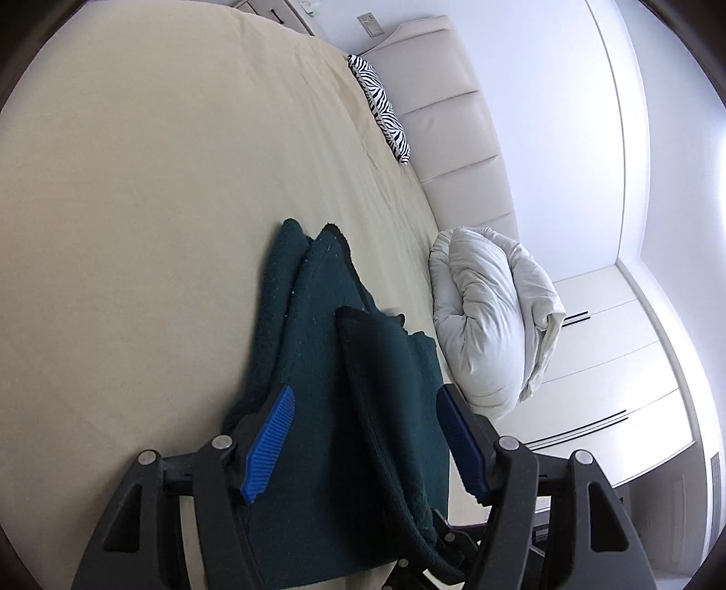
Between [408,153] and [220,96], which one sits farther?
[408,153]

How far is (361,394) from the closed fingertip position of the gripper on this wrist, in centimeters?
6.2

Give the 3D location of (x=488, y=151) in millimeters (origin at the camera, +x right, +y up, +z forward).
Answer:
(743, 965, 1329)

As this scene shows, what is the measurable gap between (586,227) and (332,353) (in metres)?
2.54

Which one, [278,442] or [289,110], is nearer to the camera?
[278,442]

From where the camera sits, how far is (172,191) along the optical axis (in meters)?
0.10

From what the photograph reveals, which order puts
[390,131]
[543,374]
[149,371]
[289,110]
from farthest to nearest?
[390,131] → [543,374] → [289,110] → [149,371]

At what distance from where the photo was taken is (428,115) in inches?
47.09

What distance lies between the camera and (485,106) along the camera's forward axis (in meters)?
1.15

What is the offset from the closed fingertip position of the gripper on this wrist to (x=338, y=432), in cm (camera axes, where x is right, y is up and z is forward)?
(-1.7, -4.5, 4.3)

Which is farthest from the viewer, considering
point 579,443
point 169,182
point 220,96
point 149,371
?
point 579,443

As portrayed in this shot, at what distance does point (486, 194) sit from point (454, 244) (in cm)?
97.8

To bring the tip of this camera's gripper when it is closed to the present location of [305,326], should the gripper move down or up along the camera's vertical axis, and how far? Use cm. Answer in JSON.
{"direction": "up", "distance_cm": 2.7}

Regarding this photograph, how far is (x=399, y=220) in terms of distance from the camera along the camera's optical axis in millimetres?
675

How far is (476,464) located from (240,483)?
0.226 ft

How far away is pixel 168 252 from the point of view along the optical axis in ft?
0.33

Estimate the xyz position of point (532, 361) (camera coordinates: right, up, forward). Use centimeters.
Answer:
(53.9, -15.4, 75.8)

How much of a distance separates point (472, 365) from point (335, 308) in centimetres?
57.7

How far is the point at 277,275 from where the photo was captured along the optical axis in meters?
0.16

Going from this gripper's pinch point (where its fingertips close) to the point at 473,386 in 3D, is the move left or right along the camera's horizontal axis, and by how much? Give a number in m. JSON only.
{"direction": "right", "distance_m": 0.314}

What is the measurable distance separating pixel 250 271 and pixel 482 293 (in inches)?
27.40

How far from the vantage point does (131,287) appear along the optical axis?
81mm

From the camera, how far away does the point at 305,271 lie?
181mm

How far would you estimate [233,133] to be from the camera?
15.6cm

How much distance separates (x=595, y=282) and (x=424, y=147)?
2.05 metres

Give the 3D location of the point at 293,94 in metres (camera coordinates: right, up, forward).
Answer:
(-0.091, 0.284, 0.269)

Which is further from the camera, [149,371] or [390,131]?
[390,131]
